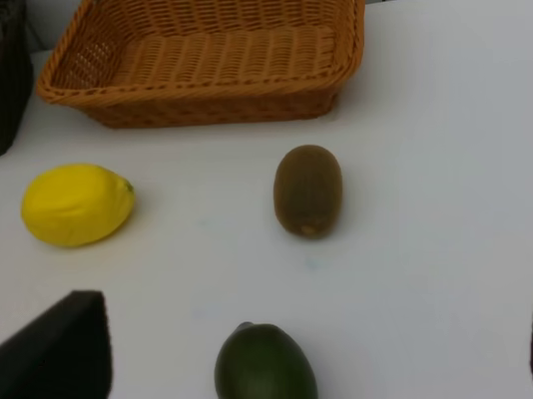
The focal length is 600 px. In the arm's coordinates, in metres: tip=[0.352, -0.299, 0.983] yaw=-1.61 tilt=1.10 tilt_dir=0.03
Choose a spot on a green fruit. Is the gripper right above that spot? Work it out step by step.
Green fruit: pixel (266, 367)
Spot straight below the gripper: below the picture
Gap right in the picture ≈ -0.055 m
Gap up in the picture ≈ 0.079 m
Picture right, in the arm's axes = (cos(yaw), sin(yaw)) = (cos(-1.61), sin(-1.61)) = (-0.039, -0.999)
Picture up, in the arm's axes = (-sin(yaw), cos(yaw)) = (0.999, -0.039)
Move = gap right * picture right + gap up * picture up = -0.055 * (-0.039, -0.999) + 0.079 * (0.999, -0.039) = (0.081, 0.052) m
New position = tip + move = (0.352, -0.299) + (0.081, 0.052) = (0.433, -0.247) m
Distance to move = sqrt(0.081^2 + 0.052^2) = 0.096 m
Lined up (within 0.02 m)? 0.096 >= 0.02, so no
